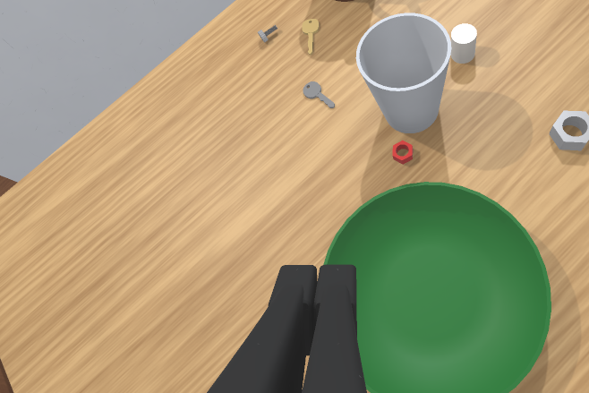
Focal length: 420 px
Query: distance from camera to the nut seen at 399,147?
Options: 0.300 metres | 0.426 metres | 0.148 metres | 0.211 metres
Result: 0.426 metres
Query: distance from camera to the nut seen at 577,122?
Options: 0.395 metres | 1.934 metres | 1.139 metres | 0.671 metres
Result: 0.395 metres
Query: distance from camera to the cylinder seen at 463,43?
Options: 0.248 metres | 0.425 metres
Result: 0.425 metres
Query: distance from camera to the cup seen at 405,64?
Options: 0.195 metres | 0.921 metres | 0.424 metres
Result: 0.424 metres
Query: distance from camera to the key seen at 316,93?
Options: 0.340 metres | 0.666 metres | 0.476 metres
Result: 0.476 metres
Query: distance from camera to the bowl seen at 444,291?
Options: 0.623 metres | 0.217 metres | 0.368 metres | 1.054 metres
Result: 0.368 metres
